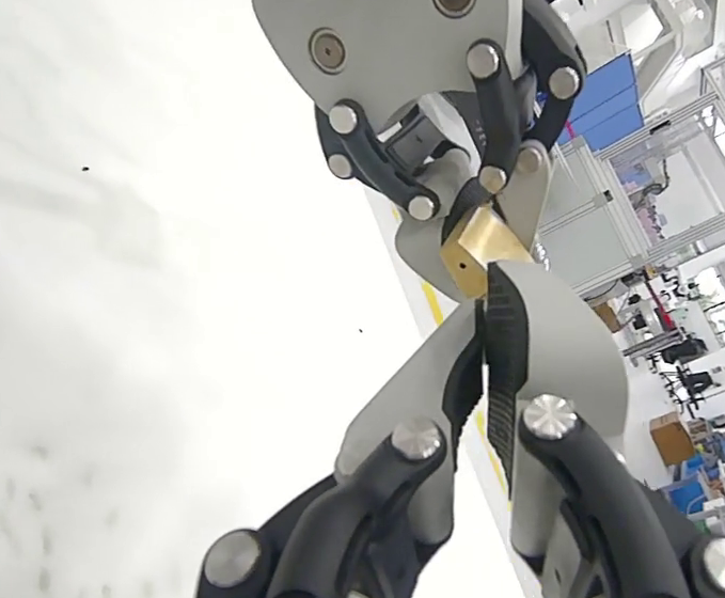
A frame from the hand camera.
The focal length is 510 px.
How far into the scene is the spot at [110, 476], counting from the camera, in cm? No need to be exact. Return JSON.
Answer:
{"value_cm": 24}
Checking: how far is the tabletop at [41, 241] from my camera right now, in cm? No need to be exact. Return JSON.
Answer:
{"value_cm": 27}
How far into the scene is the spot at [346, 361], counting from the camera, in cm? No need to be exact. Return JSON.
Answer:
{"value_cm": 40}
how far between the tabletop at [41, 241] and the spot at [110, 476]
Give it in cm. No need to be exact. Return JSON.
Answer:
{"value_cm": 12}
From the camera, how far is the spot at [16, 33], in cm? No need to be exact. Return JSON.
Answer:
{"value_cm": 31}
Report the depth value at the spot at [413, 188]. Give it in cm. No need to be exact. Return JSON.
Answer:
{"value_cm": 15}
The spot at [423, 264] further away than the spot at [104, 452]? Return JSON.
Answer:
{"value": false}
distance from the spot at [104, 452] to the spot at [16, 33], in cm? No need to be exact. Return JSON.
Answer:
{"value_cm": 24}
